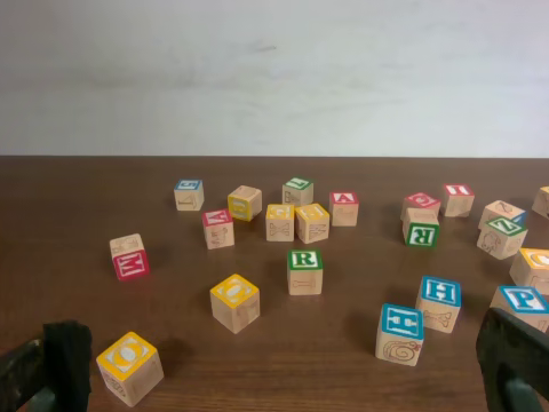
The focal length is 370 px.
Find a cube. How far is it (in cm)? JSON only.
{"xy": [130, 370], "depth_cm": 24.3}
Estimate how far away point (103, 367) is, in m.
0.246
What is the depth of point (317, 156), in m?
0.622
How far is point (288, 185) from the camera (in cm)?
46.7
